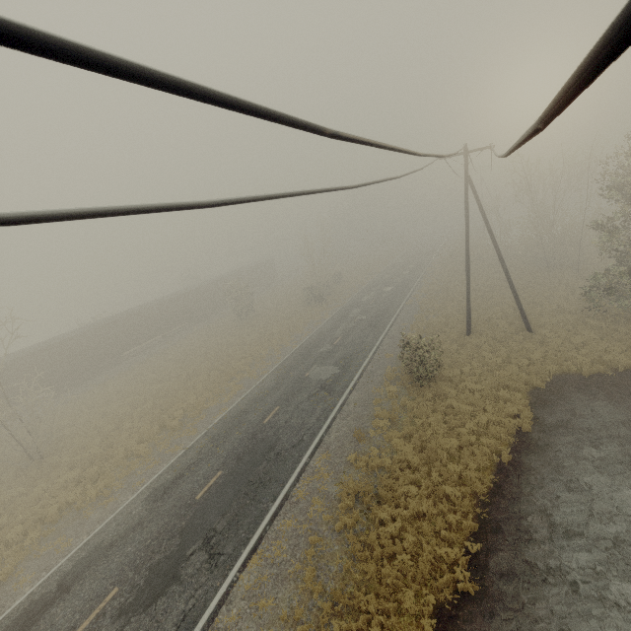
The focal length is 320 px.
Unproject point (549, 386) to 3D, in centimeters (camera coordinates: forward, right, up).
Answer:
(1571, 1166, -356)

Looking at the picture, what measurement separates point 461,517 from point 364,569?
12.1 feet

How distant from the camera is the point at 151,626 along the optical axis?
30.4 feet

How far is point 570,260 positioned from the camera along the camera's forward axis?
32.0m

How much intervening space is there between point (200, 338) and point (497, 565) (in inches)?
1353

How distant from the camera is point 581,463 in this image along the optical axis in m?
11.5

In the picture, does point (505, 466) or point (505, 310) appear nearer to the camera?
point (505, 466)

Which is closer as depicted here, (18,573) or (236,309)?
(18,573)

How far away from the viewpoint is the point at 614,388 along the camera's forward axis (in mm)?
14562

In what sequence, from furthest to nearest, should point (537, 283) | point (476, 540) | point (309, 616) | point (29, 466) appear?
1. point (537, 283)
2. point (29, 466)
3. point (476, 540)
4. point (309, 616)

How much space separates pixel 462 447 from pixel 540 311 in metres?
15.3

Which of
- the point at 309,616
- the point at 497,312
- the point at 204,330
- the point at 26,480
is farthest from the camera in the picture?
the point at 204,330

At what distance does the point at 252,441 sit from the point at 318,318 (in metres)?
19.3

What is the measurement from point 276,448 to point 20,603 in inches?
399

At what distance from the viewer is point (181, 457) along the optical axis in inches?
655

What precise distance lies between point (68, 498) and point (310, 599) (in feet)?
43.7

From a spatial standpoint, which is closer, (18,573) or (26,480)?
(18,573)

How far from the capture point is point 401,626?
27.1 ft

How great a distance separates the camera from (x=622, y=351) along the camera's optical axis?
658 inches

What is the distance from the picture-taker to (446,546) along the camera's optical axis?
931 cm
